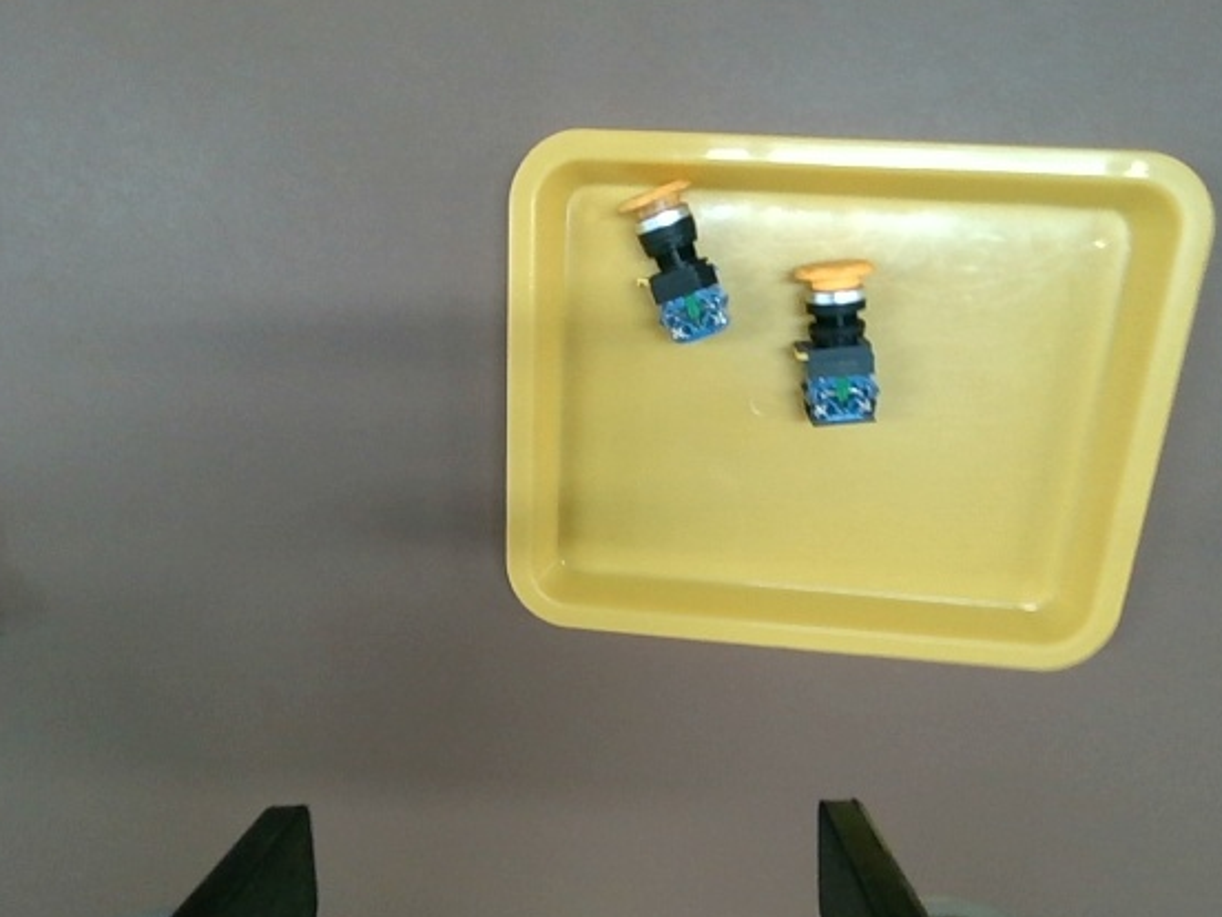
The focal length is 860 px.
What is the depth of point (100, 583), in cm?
55.0
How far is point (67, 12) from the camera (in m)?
0.45
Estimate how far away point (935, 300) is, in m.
0.44
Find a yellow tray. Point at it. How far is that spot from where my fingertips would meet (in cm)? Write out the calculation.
Where the fingertips would meet: at (566, 818), depth ≈ 16.4 cm
Yellow tray: at (964, 526), depth ≈ 47.3 cm
Forward = object depth - fingertip depth = 47.3 - 16.4 = 30.9 cm
Right of the fingertips ≈ 19.9 cm
Down from the fingertips ≈ -4.9 cm
Straight-line distance = √(forward² + right² + down²) = √(30.9² + 19.9² + (-4.9)²) = 37.1 cm
